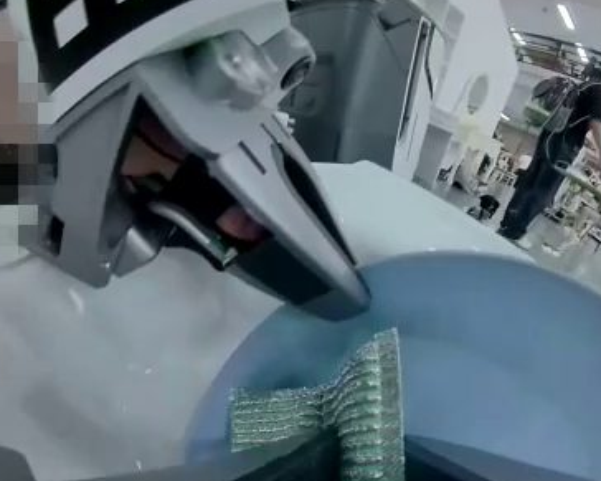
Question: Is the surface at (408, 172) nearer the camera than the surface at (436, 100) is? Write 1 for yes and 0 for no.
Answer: 1

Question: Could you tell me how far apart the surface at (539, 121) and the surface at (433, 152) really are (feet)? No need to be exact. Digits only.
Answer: 4

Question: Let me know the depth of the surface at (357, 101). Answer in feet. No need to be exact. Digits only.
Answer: 3

